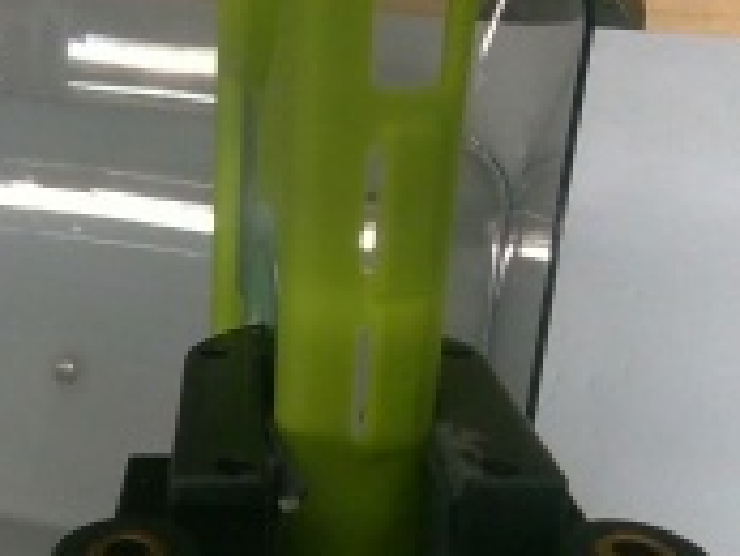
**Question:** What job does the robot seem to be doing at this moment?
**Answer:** It isn't clear what the task is, since no object is plainly being handled.

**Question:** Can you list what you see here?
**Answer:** yellow-green plastic part, dark mount, clear plastic, white surface

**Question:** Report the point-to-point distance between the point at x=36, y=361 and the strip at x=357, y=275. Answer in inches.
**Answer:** 7.9 inches

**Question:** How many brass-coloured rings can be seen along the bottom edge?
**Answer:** There are two brass-coloured rings, both partly cut off.

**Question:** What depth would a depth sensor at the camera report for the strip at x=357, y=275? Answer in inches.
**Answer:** 3.1 inches

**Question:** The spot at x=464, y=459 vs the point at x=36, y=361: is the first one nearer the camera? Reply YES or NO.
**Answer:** YES

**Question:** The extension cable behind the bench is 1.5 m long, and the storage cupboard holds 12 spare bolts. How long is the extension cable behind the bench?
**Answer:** The extension cable behind the bench is 1.5 m long.

